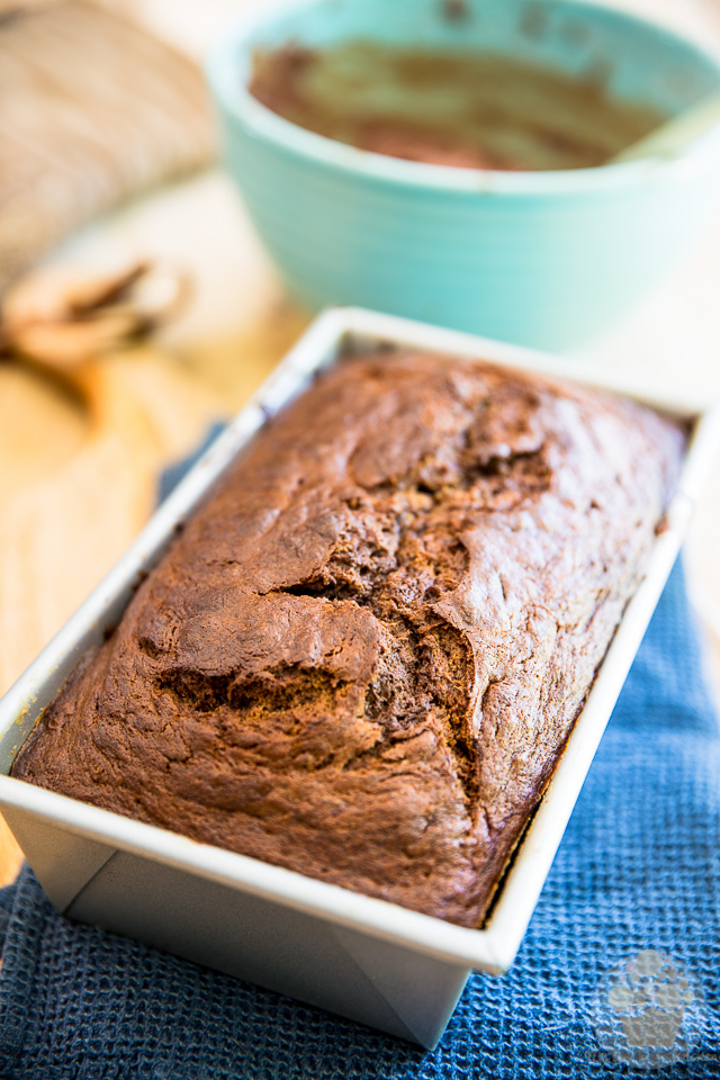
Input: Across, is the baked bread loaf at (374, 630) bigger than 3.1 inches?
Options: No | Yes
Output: Yes
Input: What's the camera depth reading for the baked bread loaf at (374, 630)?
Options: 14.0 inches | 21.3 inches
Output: 14.0 inches
